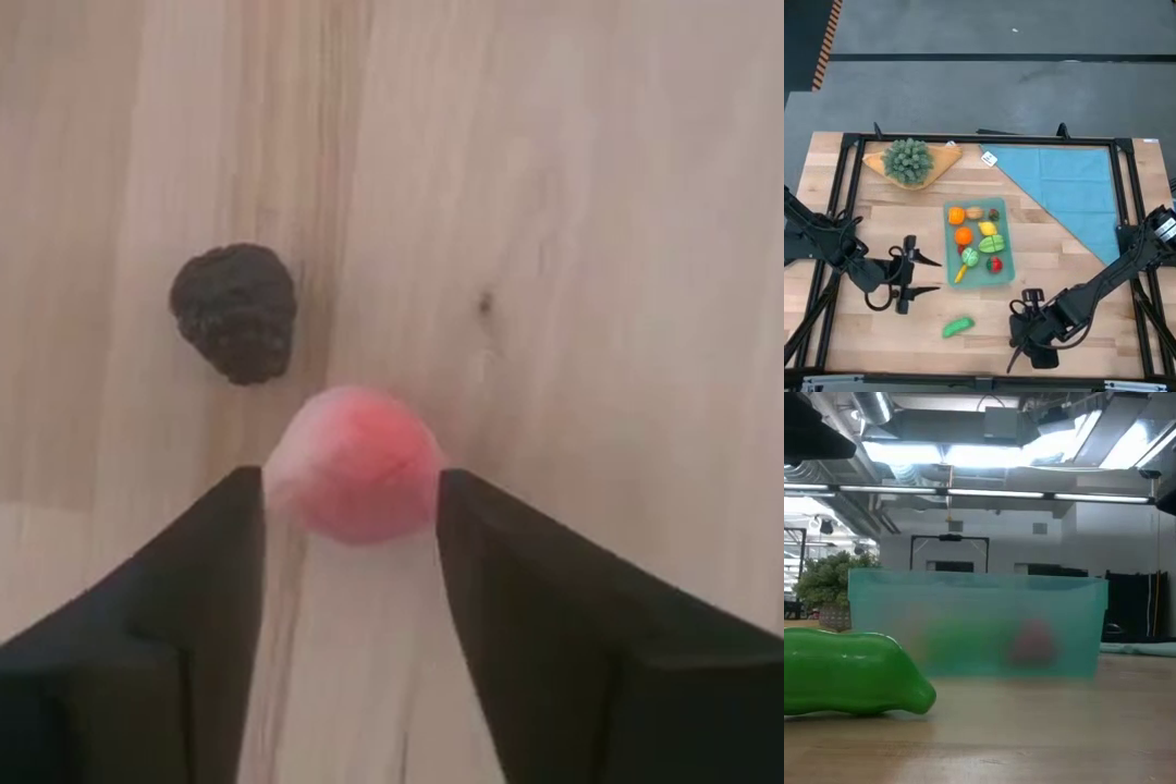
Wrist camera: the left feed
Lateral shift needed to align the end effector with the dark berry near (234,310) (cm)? Left 2.1 centimeters
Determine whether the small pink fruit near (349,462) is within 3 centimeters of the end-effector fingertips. Yes
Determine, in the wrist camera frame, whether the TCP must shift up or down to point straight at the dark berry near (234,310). Up
